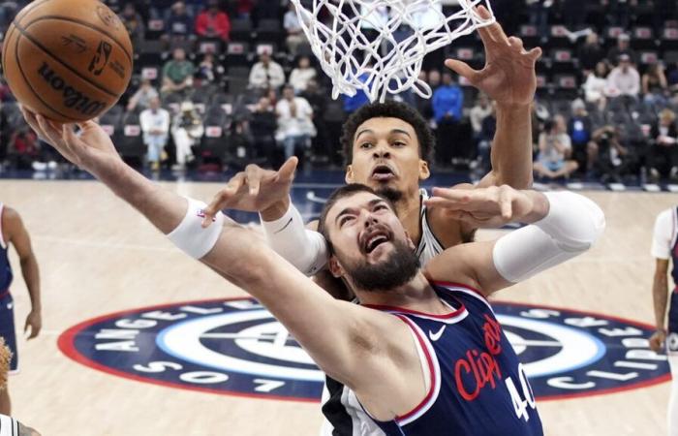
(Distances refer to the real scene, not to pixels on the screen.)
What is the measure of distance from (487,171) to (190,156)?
4871mm

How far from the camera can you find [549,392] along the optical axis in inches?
281

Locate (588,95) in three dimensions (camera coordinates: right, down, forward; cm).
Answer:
(421, -207, 1861)

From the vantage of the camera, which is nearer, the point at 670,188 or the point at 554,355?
the point at 554,355

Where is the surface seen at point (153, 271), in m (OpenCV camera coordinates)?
(-1.79, 0.52, 10.66)

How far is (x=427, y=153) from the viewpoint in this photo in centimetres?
439

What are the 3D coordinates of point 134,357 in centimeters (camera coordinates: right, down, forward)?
(-145, 98, 780)

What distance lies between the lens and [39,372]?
7.44 m

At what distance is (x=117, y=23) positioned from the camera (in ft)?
10.6

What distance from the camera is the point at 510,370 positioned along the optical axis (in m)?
3.52

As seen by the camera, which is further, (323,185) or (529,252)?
(323,185)

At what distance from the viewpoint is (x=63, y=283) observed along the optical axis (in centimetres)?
1008

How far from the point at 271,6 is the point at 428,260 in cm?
1717

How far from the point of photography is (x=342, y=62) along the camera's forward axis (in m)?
4.15

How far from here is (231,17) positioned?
68.5 ft

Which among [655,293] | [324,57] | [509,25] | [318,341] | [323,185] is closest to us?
[318,341]

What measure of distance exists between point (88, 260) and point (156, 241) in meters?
1.28

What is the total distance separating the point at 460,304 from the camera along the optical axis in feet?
11.6

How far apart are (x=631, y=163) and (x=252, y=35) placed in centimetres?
717

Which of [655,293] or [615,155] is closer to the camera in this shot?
[655,293]

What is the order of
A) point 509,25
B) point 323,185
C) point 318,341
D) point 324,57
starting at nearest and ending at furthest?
point 318,341
point 324,57
point 323,185
point 509,25

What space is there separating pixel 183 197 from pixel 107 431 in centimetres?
374

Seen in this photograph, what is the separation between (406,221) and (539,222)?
961mm
